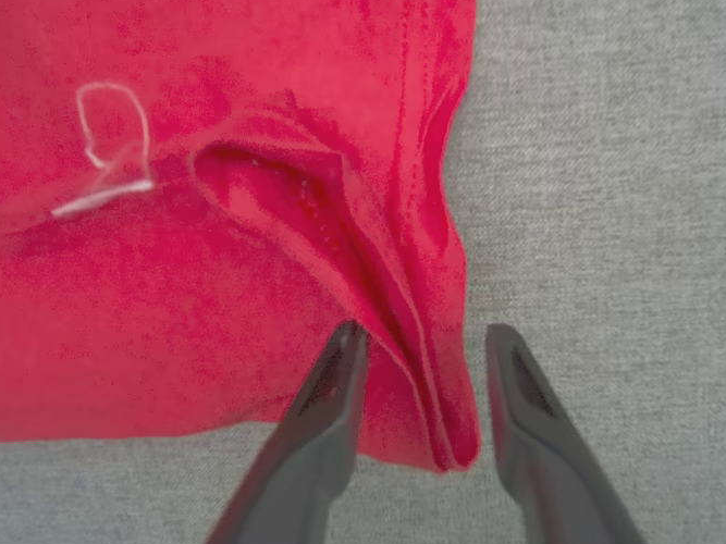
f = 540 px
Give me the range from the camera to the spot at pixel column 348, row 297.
about 12.6 cm

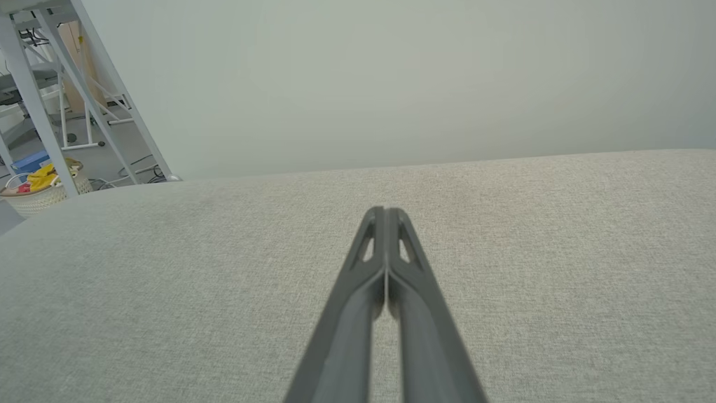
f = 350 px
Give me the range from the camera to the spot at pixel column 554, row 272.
about 25.5 cm

